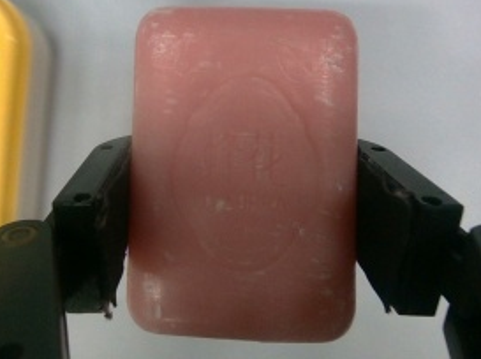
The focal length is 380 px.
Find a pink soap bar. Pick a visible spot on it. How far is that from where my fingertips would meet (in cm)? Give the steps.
Where the fingertips would meet: pixel (228, 169), depth ≈ 11.2 cm
Pink soap bar: pixel (242, 271), depth ≈ 8.0 cm
Forward = object depth − fingertip depth = 8.0 − 11.2 = -3.2 cm
Right of the fingertips ≈ 0.0 cm
Down from the fingertips ≈ 2.0 cm
Straight-line distance = √(forward² + right² + down²) = √((-3.2)² + 0.0² + 2.0²) = 3.8 cm
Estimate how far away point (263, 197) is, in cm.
7.9
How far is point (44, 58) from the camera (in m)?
0.16
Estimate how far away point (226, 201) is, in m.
0.08
